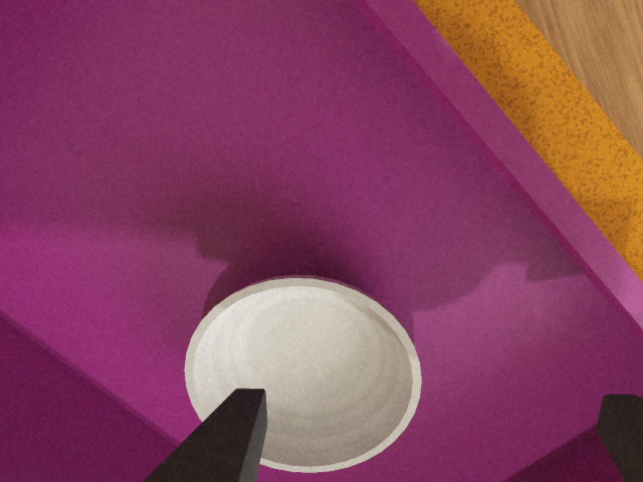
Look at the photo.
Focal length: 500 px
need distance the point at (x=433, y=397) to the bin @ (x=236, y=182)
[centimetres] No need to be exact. Around 12 centimetres, point to point.
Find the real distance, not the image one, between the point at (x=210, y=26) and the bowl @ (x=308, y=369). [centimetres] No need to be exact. 13 centimetres
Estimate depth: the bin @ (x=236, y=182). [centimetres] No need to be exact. The bin @ (x=236, y=182) sits about 17 centimetres away.
